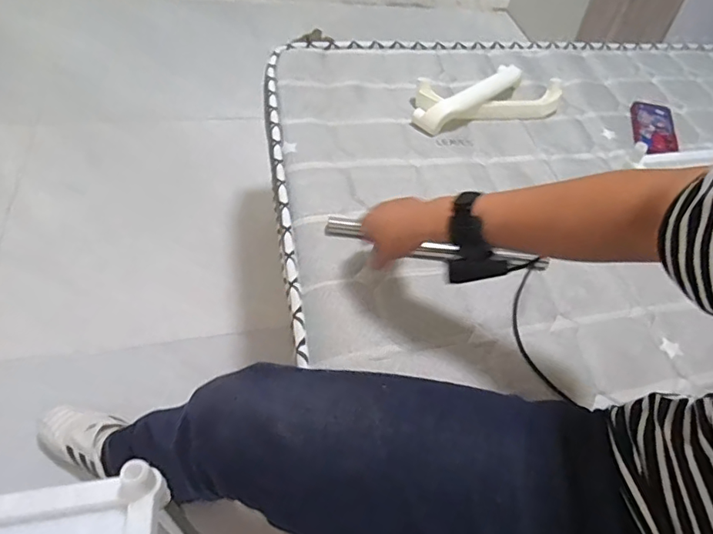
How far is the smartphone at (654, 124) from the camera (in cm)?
99.0
